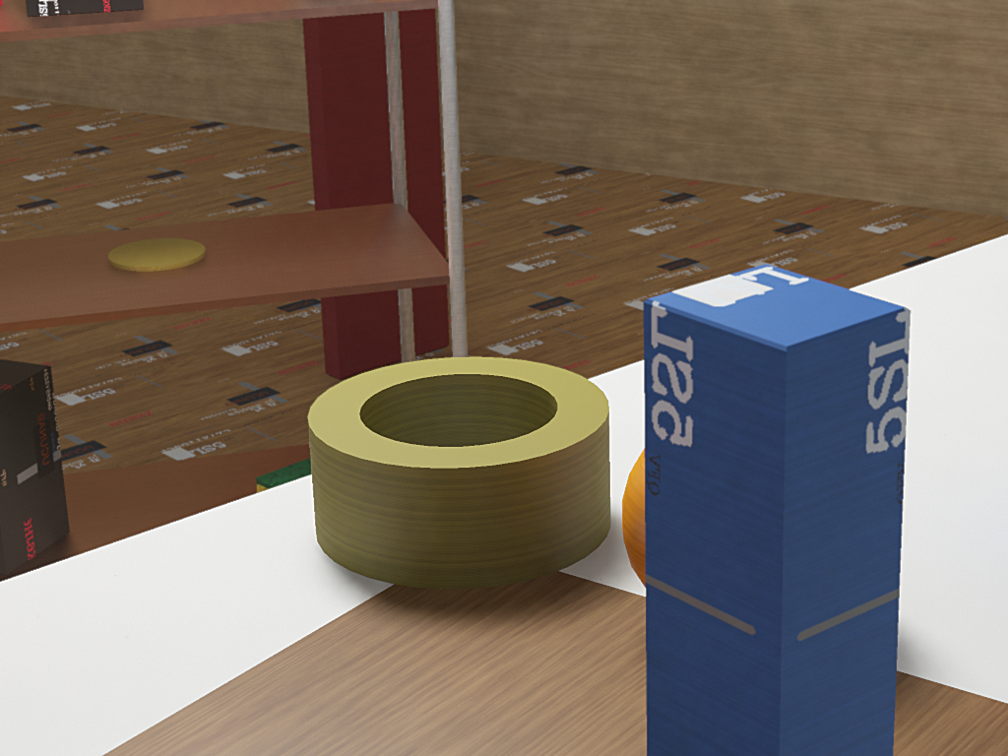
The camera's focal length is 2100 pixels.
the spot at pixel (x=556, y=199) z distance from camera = 377.2 cm
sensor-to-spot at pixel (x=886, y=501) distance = 48.5 cm
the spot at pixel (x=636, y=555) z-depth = 71.0 cm
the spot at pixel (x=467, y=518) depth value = 75.6 cm
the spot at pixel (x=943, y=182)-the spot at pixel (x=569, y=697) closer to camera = The spot at pixel (x=569, y=697)
